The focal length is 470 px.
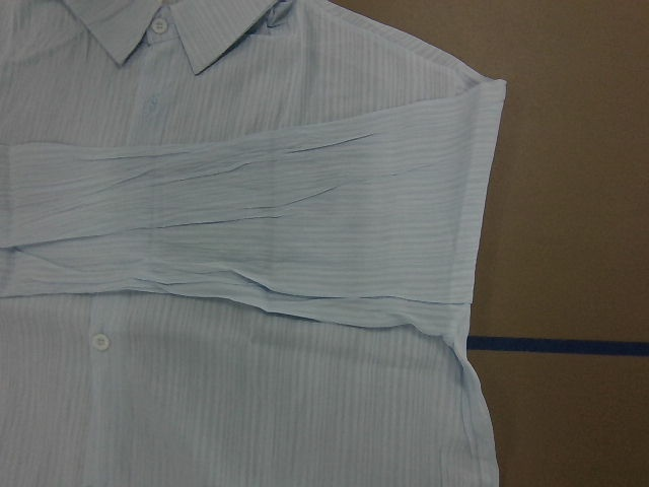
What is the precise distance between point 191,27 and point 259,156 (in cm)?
12.5

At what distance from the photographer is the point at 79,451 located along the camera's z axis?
336 mm

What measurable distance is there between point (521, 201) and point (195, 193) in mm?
248

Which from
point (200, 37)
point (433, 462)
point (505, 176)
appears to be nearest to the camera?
point (433, 462)

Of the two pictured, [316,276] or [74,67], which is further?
[74,67]

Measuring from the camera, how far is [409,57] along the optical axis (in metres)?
0.37

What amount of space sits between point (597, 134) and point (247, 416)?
336 mm

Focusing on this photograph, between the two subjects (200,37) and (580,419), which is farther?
(200,37)

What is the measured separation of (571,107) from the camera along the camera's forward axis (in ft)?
1.19

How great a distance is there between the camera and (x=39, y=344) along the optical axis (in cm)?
34.9

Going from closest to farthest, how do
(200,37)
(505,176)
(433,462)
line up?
1. (433,462)
2. (505,176)
3. (200,37)

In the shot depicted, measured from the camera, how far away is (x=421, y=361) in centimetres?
33.5

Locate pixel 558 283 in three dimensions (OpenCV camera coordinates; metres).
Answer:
(0.169, 0.030, 0.341)

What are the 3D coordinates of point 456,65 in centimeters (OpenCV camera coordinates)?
(10.4, -14.0, 37.1)

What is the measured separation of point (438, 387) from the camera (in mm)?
331

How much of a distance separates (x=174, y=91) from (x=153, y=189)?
0.08m

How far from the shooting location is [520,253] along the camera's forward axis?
346 millimetres

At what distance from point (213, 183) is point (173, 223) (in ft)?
0.14

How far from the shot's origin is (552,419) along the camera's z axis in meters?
0.33

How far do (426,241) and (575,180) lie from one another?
0.402 ft

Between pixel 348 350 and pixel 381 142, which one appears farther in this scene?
pixel 381 142

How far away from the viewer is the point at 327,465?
32.8cm

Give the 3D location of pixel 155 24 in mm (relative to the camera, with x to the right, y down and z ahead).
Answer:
(-140, -179, 385)
